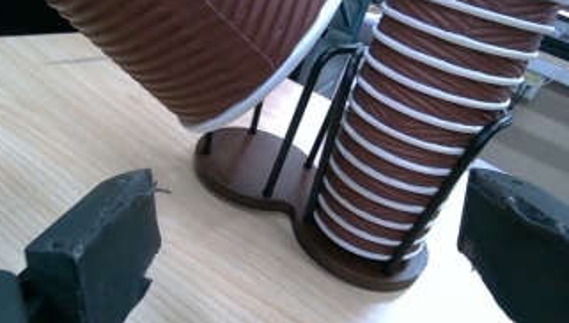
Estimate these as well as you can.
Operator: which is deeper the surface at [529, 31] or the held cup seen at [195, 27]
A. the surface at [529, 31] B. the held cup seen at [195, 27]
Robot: A.
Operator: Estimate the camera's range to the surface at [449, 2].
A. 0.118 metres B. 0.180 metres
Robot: B.
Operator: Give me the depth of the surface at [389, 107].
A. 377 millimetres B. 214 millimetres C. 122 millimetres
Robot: B.
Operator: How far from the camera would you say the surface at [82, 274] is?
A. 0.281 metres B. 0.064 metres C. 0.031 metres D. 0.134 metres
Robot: B.
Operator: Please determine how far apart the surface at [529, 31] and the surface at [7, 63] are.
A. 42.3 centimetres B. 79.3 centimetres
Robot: A.
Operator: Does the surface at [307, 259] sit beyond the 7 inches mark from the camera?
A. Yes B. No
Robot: A.
